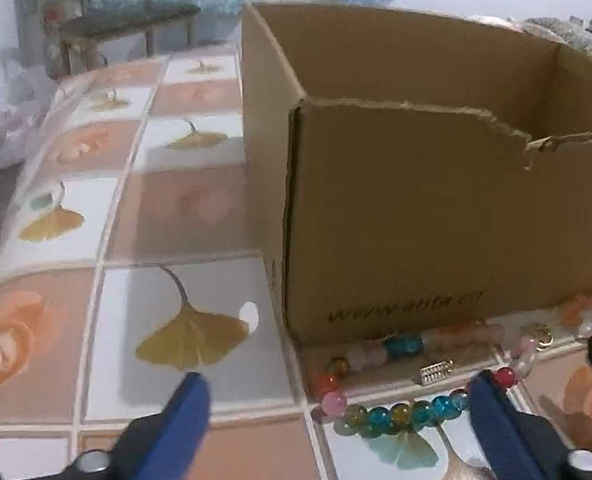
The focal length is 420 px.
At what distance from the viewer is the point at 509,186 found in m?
0.14

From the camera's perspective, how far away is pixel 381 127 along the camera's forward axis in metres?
0.12

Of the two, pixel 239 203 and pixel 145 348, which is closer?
pixel 145 348

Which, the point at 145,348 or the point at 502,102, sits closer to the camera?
the point at 145,348

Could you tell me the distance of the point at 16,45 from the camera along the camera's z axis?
1.38 metres

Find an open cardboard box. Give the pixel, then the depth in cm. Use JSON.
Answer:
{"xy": [475, 217], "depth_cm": 14.8}

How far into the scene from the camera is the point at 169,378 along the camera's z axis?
169 mm

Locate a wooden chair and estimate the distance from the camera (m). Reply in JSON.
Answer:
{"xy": [120, 18], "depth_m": 1.095}

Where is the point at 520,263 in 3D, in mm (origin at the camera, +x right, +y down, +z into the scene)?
(101, 9, 173)

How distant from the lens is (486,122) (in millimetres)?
120

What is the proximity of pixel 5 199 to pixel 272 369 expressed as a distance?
1236mm

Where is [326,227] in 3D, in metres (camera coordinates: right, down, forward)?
(0.010, -0.004, 0.141)

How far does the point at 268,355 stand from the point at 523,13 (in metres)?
2.41

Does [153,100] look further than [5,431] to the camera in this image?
Yes

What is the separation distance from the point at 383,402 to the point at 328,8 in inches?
11.34

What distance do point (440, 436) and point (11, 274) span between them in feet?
0.80

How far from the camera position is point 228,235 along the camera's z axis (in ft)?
0.80

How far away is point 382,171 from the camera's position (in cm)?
12.9

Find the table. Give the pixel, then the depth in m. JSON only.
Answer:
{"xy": [171, 245], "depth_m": 0.236}

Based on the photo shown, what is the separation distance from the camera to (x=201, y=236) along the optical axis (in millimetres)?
243
